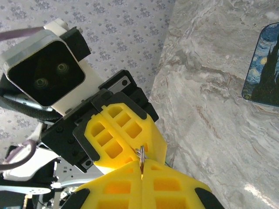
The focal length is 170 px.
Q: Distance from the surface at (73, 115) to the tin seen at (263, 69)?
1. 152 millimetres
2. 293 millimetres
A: 2
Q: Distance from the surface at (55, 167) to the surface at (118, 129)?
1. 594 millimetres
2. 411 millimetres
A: 2
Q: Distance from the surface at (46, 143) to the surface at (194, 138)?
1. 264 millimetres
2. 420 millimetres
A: 2
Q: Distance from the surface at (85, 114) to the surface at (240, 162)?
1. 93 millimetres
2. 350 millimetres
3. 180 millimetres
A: 2
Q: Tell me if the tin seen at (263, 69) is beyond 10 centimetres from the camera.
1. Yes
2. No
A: 1
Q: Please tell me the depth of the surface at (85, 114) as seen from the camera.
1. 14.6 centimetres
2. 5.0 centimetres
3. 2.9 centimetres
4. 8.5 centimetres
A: 1
